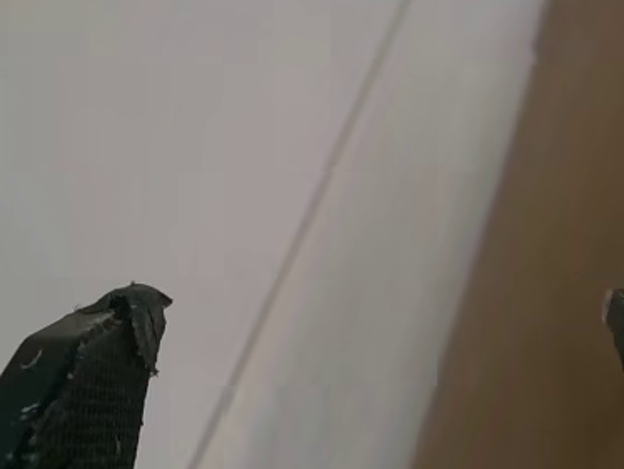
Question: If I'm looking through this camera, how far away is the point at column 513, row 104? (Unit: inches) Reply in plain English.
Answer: The distance between the lens and the point at column 513, row 104 is 9.0 in.

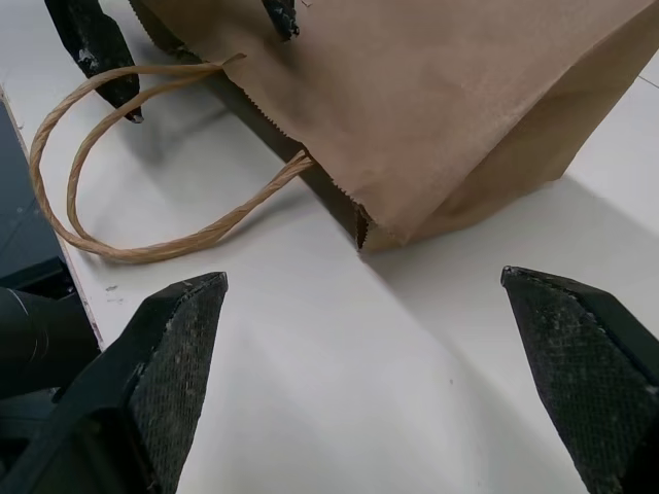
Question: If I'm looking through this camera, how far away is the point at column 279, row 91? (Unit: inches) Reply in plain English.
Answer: The distance between the lens and the point at column 279, row 91 is 7.2 in.

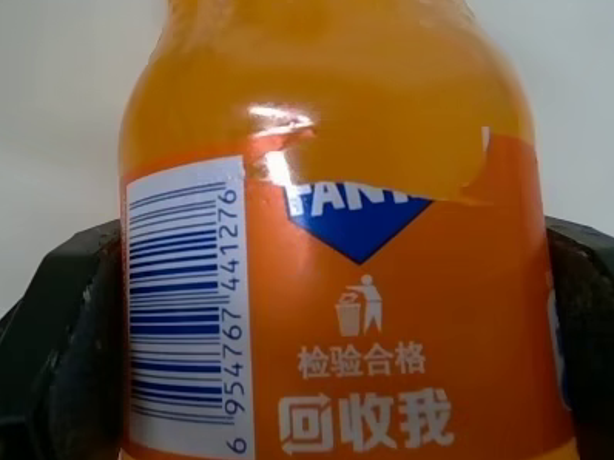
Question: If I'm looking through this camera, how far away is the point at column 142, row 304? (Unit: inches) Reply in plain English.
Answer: The distance between the lens and the point at column 142, row 304 is 2.9 in.

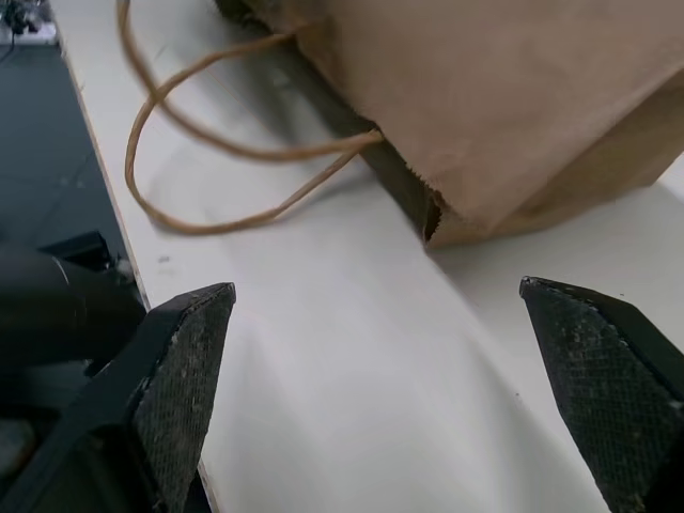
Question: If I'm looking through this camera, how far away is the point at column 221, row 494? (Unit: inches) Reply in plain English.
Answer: The distance between the lens and the point at column 221, row 494 is 4.6 in.

